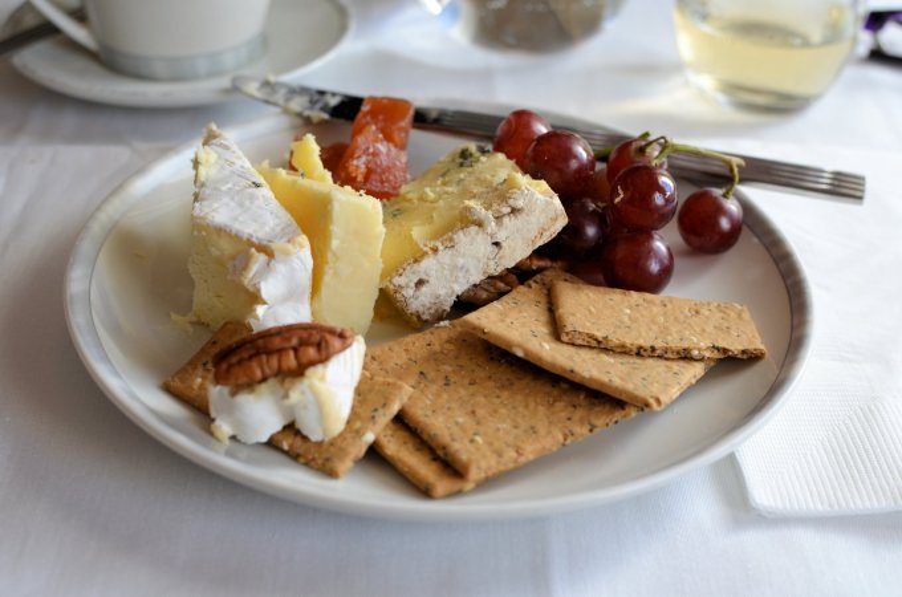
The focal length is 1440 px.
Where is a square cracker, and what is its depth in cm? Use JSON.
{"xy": [487, 401], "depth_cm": 35.7}
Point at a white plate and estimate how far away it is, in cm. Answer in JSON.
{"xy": [569, 476], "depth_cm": 34.3}
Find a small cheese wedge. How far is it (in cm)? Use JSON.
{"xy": [336, 244], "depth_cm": 37.5}
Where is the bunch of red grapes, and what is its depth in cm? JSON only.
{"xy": [618, 203], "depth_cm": 41.4}
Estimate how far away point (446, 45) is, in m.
0.592
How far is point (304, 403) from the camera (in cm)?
33.5
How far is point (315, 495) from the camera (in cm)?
32.2
